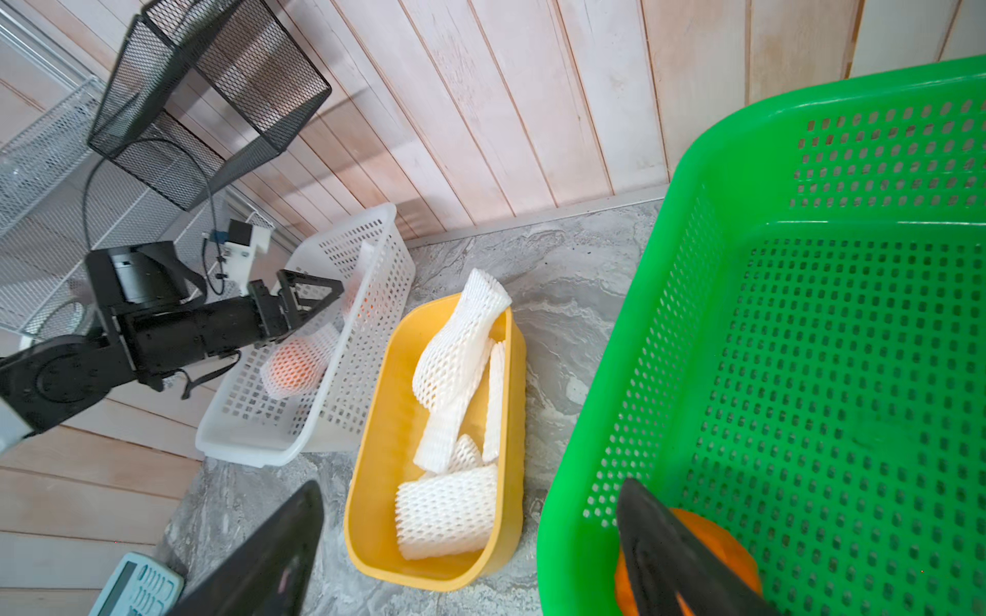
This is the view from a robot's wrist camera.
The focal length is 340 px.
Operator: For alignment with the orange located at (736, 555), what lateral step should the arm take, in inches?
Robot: 5.3 right
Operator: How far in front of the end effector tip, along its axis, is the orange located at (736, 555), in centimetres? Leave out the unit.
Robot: 4.2
